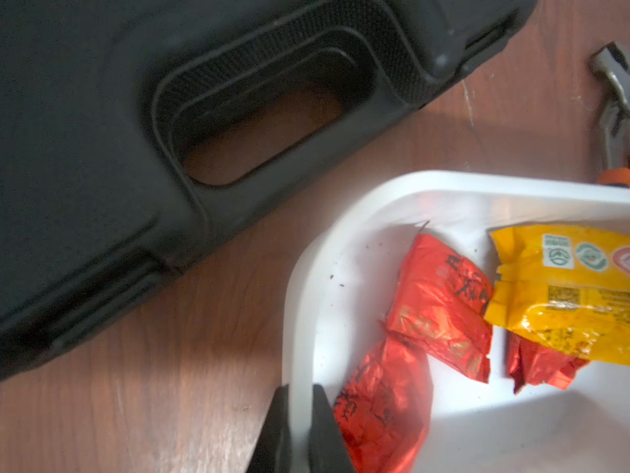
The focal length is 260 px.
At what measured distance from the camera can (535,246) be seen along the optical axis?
14.8 centimetres

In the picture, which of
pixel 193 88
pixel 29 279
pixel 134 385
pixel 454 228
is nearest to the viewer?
pixel 29 279

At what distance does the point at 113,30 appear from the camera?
65mm

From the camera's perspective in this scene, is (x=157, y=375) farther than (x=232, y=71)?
Yes

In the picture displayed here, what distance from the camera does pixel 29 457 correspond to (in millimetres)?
101

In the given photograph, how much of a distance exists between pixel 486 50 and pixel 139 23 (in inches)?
4.82

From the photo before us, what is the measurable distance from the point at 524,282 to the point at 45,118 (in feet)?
0.658

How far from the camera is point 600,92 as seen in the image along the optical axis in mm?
230

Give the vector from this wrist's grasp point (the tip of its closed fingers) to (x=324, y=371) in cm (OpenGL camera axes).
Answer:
(0.9, -1.3, -4.3)

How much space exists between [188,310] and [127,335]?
2.7cm

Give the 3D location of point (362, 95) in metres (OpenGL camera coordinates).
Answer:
(0.020, 0.058, -0.118)

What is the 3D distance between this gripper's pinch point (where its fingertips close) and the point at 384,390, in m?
0.051

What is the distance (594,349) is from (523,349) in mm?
31

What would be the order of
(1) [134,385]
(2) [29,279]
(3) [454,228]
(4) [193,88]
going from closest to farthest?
(2) [29,279] < (4) [193,88] < (1) [134,385] < (3) [454,228]

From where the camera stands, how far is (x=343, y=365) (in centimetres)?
13.9

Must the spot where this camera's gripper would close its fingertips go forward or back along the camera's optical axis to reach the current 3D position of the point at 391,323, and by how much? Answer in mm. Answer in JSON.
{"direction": "forward", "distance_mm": 38}

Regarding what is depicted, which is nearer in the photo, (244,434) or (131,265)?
(131,265)

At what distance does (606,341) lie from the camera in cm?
14.0

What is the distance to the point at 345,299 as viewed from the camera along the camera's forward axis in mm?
143

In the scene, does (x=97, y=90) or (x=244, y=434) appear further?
(x=244, y=434)

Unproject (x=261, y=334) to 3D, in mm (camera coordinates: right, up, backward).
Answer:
(-28, -47, -133)

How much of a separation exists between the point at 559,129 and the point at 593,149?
39 millimetres

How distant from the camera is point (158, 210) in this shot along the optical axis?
66mm

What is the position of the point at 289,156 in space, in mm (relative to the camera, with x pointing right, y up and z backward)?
(-10, 27, -96)

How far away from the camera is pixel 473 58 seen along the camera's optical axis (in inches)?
4.24

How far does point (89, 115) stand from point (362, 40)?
94mm

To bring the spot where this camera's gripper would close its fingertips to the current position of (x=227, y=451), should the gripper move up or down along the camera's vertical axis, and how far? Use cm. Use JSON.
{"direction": "down", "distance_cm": 4.6}
